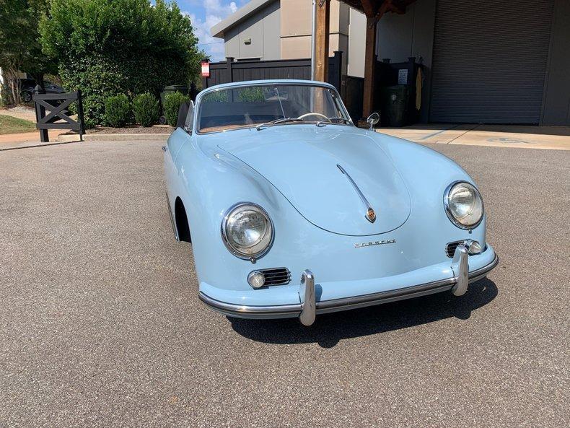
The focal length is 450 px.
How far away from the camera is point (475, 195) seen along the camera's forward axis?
2.60 m

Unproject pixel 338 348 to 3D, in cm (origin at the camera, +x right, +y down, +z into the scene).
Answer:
(28, 70, 233)

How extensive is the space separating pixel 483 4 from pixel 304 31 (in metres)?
6.51

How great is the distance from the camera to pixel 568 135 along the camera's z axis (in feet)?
39.8

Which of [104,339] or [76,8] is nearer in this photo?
[104,339]

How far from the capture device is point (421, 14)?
1648cm

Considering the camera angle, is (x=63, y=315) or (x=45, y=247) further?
(x=45, y=247)

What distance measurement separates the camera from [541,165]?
748cm

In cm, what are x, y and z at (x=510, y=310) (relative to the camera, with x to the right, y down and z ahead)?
(134, 58, 267)

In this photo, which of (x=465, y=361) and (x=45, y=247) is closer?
(x=465, y=361)

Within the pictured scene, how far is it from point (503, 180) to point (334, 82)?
6994 millimetres

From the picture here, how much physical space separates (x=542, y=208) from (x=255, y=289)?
408cm

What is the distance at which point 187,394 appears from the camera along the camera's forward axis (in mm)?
1988

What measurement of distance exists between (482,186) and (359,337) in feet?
14.3

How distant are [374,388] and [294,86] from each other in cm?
264

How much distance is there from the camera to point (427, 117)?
17156 millimetres

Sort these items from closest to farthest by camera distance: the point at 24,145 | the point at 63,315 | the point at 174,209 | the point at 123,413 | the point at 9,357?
the point at 123,413, the point at 9,357, the point at 63,315, the point at 174,209, the point at 24,145

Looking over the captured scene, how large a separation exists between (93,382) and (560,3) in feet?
58.3

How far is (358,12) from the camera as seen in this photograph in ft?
55.2

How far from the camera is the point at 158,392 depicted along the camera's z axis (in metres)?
2.00

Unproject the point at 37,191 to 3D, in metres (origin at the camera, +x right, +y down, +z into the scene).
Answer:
(-3.37, -0.30, 6.09)

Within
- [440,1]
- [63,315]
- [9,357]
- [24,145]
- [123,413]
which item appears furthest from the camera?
[440,1]

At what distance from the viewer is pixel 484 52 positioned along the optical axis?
52.9ft
